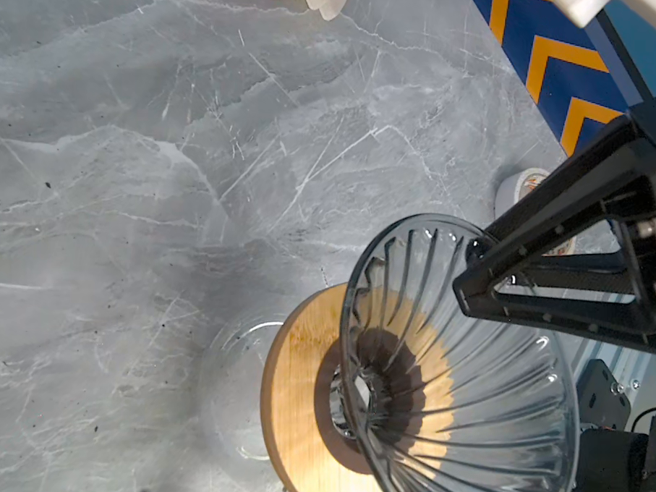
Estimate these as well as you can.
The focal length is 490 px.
From the lens, point x=11, y=156 is about 27.7 centimeters away.
The additional distance from the camera to point x=597, y=115, beyond point x=107, y=467, is 30.4 centimeters.
Point x=394, y=180 appears at a camera distance of 41.4 centimeters.
